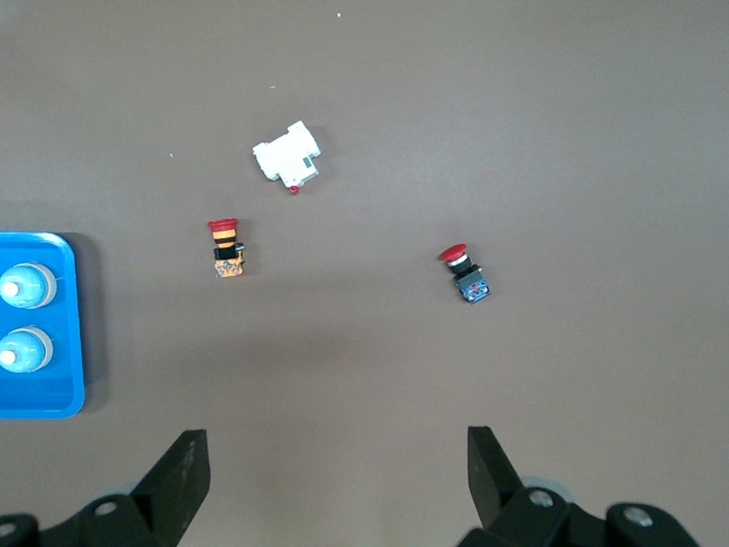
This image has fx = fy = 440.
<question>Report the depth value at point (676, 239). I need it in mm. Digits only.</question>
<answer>613</answer>
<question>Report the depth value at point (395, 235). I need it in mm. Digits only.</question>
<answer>614</answer>
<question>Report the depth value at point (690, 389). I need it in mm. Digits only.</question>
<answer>641</answer>
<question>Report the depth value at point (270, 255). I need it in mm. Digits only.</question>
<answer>619</answer>
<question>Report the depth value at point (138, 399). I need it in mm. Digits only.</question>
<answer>646</answer>
